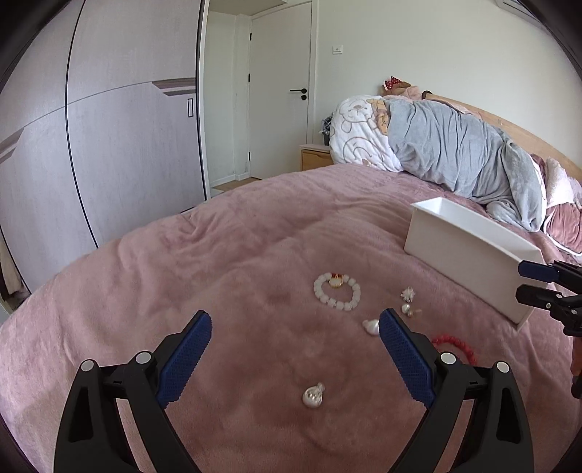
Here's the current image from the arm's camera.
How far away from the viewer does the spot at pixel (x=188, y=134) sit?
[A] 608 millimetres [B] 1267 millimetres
B

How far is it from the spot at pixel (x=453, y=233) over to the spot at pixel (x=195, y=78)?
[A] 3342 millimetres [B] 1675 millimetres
B

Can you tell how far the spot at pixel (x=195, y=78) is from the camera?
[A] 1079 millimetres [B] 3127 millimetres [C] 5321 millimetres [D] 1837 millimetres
A

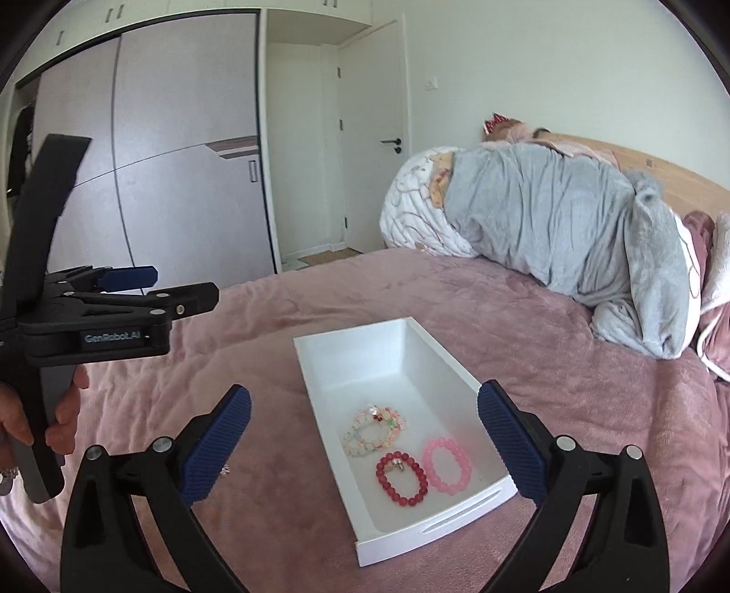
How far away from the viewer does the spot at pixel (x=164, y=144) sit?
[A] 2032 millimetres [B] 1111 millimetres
B

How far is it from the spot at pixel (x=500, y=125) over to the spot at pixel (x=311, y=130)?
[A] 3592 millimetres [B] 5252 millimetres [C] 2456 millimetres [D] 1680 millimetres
D

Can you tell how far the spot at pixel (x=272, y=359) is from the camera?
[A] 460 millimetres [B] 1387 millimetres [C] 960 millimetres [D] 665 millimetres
A

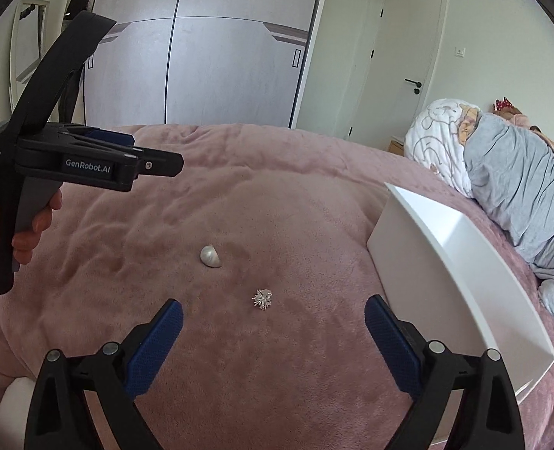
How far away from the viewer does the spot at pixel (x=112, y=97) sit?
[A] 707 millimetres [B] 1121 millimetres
B

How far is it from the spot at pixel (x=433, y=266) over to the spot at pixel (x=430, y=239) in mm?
26 millimetres

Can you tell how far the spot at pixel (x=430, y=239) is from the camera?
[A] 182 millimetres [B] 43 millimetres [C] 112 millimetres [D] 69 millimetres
A

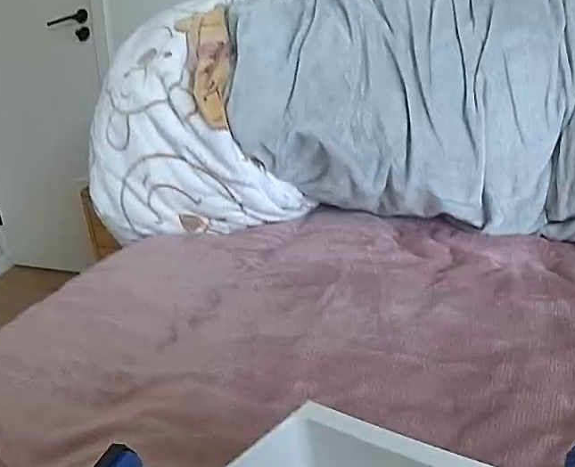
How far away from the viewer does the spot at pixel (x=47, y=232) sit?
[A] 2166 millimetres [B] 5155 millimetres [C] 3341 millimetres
A

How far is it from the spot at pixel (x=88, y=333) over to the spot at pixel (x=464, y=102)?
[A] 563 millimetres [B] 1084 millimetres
A

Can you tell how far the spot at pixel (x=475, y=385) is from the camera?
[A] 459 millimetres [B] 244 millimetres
A

